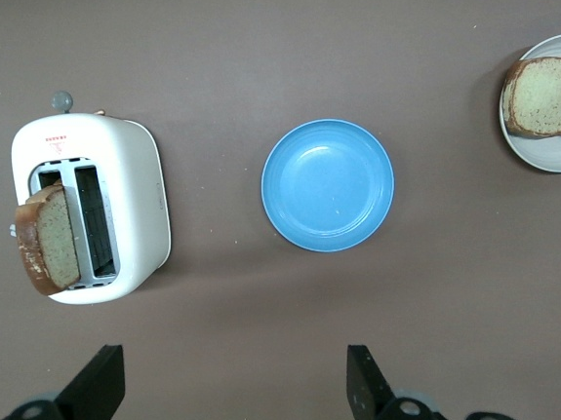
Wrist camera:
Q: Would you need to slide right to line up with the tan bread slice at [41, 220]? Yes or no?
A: no
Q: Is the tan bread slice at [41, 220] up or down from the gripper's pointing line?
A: Go up.
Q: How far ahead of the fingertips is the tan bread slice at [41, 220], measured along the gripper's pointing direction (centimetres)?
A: 21.0 cm ahead.
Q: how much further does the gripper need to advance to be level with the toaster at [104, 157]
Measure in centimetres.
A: Something like 26.7 cm.
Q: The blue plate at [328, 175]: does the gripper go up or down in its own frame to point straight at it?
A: Move up.
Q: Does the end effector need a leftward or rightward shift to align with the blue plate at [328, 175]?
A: Right, that's it.
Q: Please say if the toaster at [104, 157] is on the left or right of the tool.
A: Left, no doubt.
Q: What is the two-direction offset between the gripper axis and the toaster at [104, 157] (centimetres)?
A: Move 16.5 cm to the left and 9.8 cm up.
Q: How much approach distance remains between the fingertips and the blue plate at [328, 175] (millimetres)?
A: Roughly 424 mm ahead of the tips.
